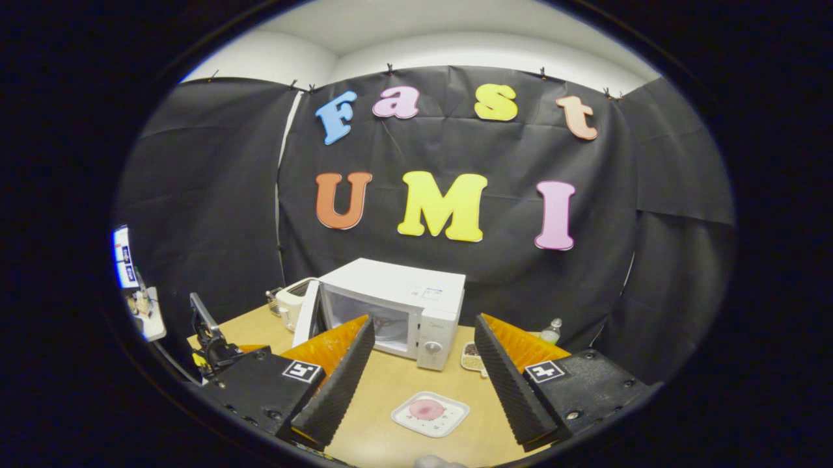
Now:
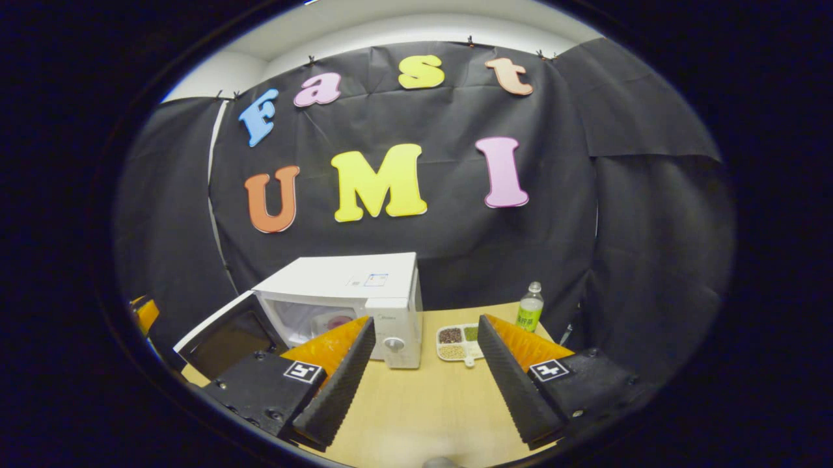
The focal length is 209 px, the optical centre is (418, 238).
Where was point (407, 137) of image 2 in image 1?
[475, 167]
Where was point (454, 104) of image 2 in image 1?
[523, 141]
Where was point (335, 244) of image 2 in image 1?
[392, 251]
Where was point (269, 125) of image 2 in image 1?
[346, 127]
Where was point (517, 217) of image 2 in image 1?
[560, 259]
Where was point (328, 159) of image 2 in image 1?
[401, 174]
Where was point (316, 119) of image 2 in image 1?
[393, 133]
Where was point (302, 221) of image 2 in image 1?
[365, 225]
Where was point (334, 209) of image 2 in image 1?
[398, 221]
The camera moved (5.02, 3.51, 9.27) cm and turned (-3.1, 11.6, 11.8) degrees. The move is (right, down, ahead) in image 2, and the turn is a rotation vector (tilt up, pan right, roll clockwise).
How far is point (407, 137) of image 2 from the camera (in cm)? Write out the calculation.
Match in image 1: (475, 167)
Lens distortion: too large to triangulate
Depth ≈ 69.9 cm
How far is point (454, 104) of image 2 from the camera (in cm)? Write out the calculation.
Match in image 1: (523, 141)
Lens distortion: too large to triangulate
Depth ≈ 64.1 cm
